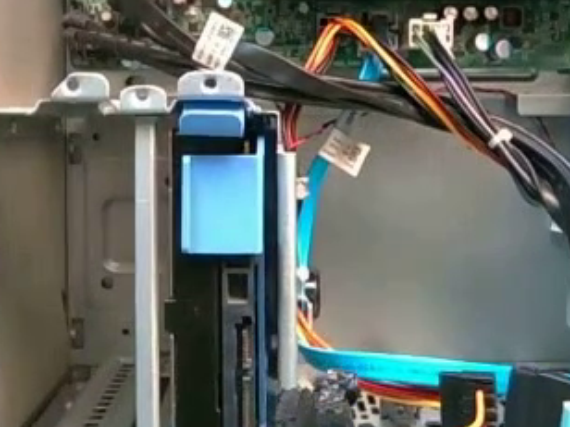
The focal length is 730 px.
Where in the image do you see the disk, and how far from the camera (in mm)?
[217, 294], 200 mm

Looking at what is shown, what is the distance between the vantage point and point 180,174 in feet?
0.636

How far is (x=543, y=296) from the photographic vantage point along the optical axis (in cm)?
36.1

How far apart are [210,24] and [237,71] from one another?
0.065 ft

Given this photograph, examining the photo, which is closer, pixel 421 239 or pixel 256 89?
pixel 256 89

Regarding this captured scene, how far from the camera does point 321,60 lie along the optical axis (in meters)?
0.284

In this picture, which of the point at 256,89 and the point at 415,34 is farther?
the point at 415,34

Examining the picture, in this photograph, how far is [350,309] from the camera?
0.361 meters

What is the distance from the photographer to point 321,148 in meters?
0.296

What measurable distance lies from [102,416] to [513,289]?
0.200m

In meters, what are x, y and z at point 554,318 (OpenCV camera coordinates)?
(0.130, 0.050, 0.363)

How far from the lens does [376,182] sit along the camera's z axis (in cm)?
35.3

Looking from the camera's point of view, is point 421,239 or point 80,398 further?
point 421,239

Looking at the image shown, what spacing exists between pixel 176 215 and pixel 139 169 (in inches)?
0.62

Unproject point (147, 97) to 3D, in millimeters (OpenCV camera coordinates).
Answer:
(-36, -31, 190)

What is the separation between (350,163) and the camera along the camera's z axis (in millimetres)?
290

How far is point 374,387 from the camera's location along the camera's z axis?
0.243 metres

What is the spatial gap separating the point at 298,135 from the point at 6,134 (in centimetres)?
11.1
